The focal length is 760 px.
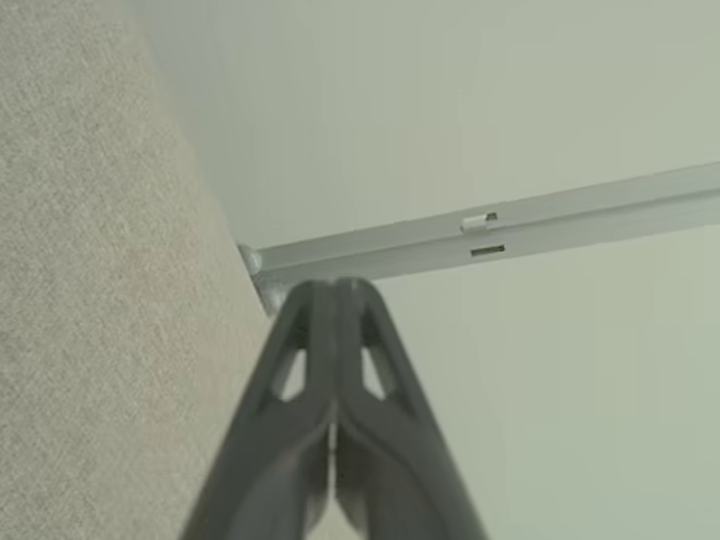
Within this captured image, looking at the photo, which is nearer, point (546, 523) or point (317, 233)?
point (317, 233)

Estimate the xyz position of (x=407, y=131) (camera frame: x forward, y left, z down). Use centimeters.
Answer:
(68.7, -4.2, -12.7)

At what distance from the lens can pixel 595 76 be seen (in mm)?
641

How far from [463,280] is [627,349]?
0.18m

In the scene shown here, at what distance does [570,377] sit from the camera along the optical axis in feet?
2.69

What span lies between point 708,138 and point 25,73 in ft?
1.87

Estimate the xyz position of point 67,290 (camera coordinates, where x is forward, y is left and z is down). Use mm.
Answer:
(282, 112, 8)

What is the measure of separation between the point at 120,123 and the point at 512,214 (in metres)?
0.46

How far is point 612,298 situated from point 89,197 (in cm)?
58.4

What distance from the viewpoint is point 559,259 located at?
0.75 metres

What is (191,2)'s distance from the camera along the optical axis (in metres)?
0.65

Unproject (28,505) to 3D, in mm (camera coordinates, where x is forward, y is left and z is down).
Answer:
(245, 110, 78)

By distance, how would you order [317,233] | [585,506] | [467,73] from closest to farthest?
[467,73], [317,233], [585,506]

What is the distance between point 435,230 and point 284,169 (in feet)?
0.52

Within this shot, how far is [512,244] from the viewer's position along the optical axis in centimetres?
74.1

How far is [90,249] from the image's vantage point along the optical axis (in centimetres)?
30.3

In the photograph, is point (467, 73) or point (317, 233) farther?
point (317, 233)

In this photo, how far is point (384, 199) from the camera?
72.9cm

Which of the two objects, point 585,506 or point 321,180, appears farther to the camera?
point 585,506

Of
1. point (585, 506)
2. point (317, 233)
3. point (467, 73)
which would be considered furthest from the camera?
point (585, 506)

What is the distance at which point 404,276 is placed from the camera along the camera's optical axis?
2.559ft

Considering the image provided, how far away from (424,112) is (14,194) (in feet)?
1.52

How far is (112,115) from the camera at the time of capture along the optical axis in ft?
1.10
